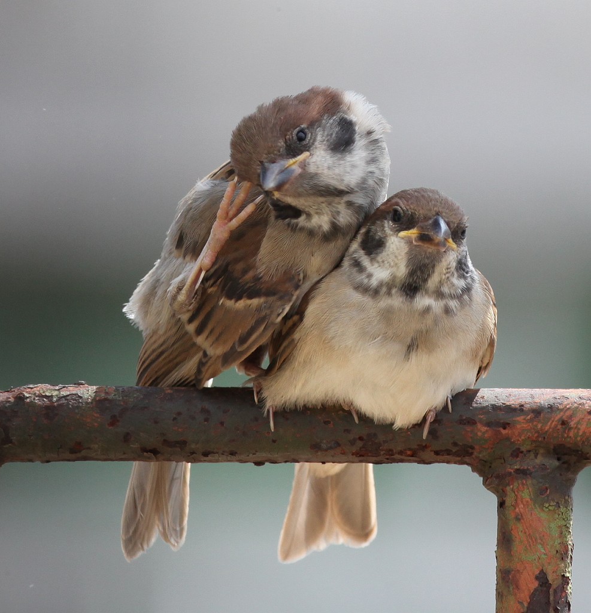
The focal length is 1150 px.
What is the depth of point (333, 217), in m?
0.258
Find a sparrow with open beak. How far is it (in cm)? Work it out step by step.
Position in the image: (246, 263)
Endpoints: (125, 554), (338, 91)
Size in pixels = √((338 - 125)² + (554 - 91)²) = 510 px
Actual size ≈ 11.6 cm
Depth = focal length × actual size / size in pixels = 1150 × 11.6 / 510 = 26.2 cm
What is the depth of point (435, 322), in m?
0.253
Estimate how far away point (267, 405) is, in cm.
25.3
